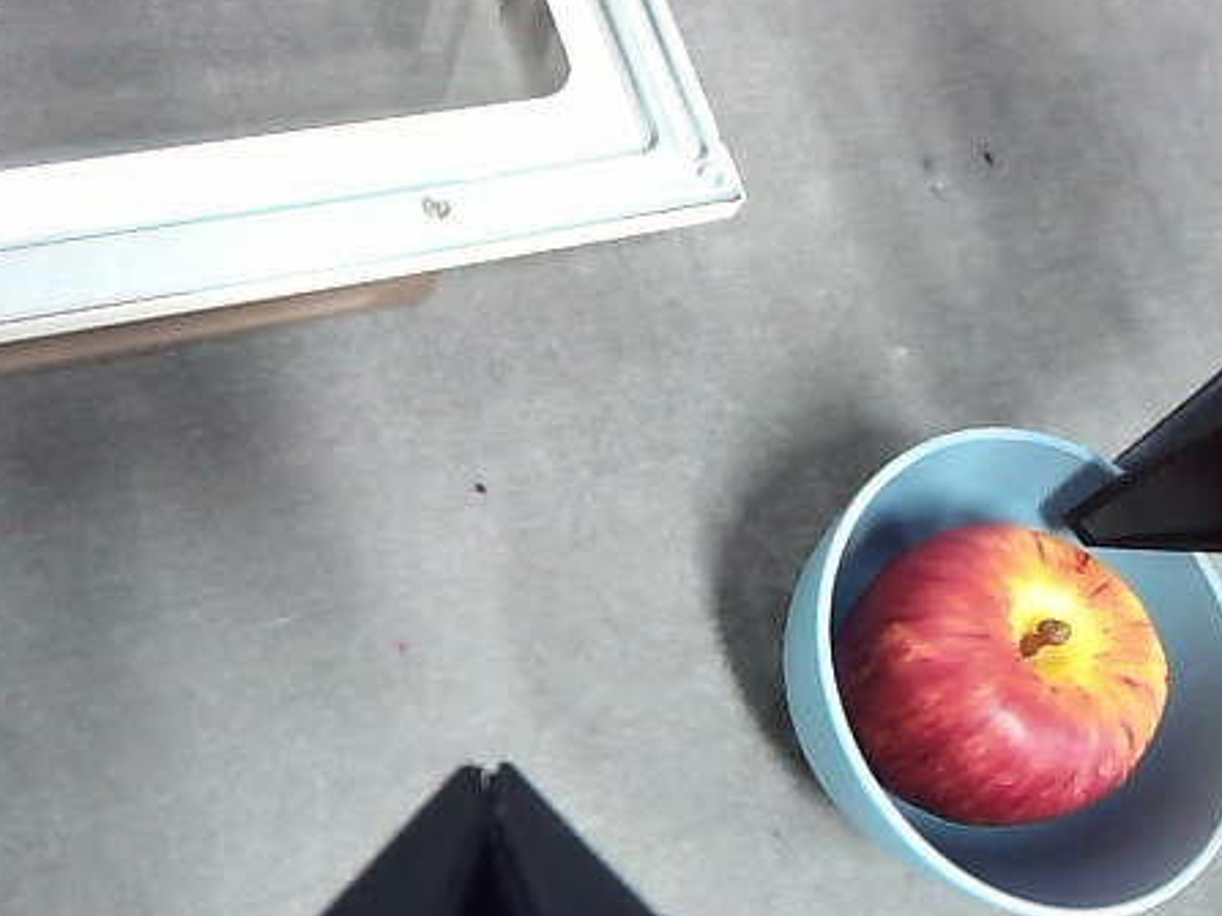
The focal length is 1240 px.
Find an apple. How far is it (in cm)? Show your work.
Location: (1001, 668)
Endpoints: (946, 534), (1057, 813)
Size in pixels = sqrt((1057 - 946)^2 + (813 - 534)^2) = 300 px
Real size ≈ 7.1 cm
Depth = focal length * real size / size in pixels = 1240 * 7.1 / 300 = 29.3 cm
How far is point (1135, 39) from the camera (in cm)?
45.0
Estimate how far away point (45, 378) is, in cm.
31.8
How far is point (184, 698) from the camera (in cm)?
30.4
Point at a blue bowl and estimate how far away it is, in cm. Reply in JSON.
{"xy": [1100, 865], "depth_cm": 30.9}
